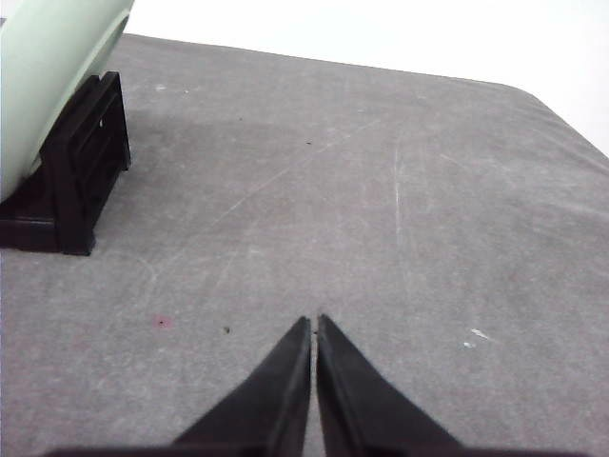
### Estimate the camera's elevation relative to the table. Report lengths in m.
0.202 meters

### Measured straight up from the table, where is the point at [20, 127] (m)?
0.099 meters

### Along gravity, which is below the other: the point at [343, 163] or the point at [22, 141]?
the point at [343, 163]

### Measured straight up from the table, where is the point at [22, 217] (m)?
0.024 meters

